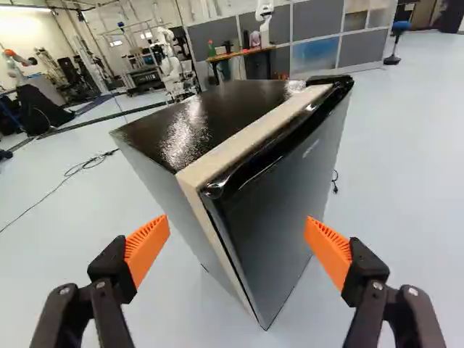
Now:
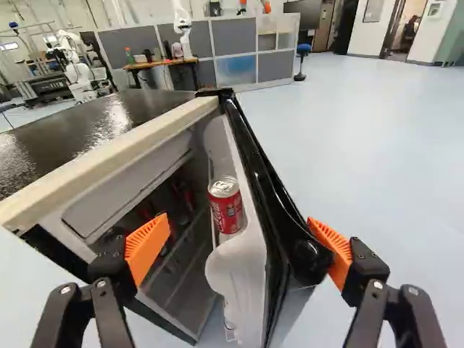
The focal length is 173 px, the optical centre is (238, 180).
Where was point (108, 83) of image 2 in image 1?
[192, 75]
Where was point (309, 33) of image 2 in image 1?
[406, 7]
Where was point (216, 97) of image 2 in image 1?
[330, 85]
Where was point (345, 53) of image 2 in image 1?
[455, 31]
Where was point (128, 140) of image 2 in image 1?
[265, 127]
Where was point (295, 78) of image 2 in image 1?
[385, 62]
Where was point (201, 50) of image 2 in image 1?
[279, 36]
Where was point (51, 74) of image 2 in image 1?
[146, 67]
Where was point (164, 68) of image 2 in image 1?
[240, 58]
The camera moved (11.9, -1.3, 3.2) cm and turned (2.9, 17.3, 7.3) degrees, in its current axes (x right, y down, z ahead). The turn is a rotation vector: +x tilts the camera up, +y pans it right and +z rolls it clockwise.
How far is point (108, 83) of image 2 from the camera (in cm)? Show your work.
In image 1: (192, 75)
Lens distortion: small
Corrected for the turn = (192, 75) rotated by (-2.9, -17.3, -7.3) degrees = (117, 83)
Shift in x = 117 − 108 = 9 px, too small to triangulate
Depth by eye ≈ 236.8 cm
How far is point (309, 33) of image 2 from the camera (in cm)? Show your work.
In image 1: (406, 7)
Lens distortion: too large to triangulate
Depth by eye ≈ 686.9 cm
